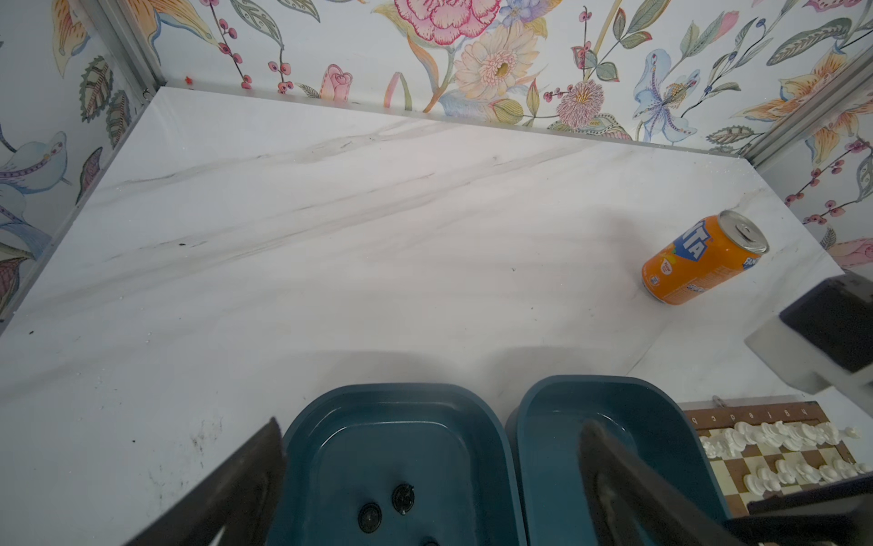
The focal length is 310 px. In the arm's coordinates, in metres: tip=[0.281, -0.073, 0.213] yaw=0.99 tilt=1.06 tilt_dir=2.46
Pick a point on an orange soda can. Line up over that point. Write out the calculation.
Orange soda can: pixel (723, 245)
Where the gripper would land: (387, 469)
Offset right in the picture ≈ 0.336 m
Offset up in the picture ≈ 0.187 m
Picture right, in the arm's axes = (cos(yaw), sin(yaw)) = (cos(0.99), sin(0.99)) = (0.549, 0.836)
Picture up, in the arm's axes = (-sin(yaw), cos(yaw)) = (-0.836, 0.549)
Move = offset right * picture right + offset up * picture up = 0.336 * (0.549, 0.836) + 0.187 * (-0.836, 0.549) = (0.028, 0.384) m
New position = tip + move = (0.281, -0.073) + (0.028, 0.384) = (0.309, 0.311) m
Length of the move = sqrt(0.028^2 + 0.384^2) = 0.385 m
Lined up before the move (within 0.02 m)? 0.385 >= 0.02, so no
